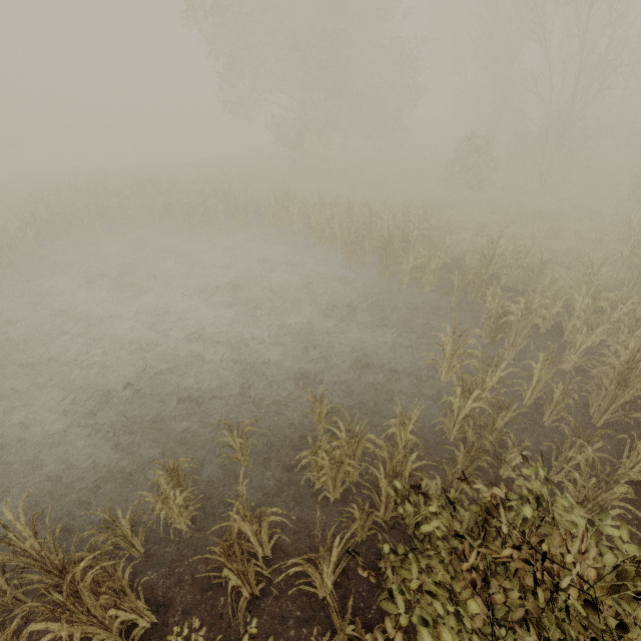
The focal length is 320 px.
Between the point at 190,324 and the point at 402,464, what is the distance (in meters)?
7.76

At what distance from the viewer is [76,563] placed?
3832 mm

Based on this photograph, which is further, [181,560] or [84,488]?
[84,488]

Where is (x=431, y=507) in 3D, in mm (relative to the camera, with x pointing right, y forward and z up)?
(1167, 3379, -1969)

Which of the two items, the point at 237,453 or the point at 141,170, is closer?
the point at 237,453

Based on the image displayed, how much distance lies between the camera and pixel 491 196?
18516 mm

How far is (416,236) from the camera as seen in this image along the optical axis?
12.0 m

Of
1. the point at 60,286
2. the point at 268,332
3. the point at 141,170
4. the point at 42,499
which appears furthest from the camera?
the point at 141,170

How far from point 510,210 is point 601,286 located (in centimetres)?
701

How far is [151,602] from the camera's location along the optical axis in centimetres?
464

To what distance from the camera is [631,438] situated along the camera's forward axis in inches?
254

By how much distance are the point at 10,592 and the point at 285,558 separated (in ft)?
12.4

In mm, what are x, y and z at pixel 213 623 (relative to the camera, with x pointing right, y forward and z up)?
(-1476, 4434, -4191)

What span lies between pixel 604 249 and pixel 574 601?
14.3 m

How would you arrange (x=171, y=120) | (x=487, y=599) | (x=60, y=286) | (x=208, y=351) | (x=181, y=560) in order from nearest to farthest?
(x=487, y=599) → (x=181, y=560) → (x=208, y=351) → (x=60, y=286) → (x=171, y=120)

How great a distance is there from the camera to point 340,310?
10.4 meters

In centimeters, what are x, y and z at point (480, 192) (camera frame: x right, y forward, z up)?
(949, 1903, 758)

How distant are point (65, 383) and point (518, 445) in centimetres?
1073

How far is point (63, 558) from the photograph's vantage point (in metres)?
3.71

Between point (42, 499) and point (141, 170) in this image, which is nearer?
point (42, 499)

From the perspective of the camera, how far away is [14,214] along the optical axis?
1491 centimetres
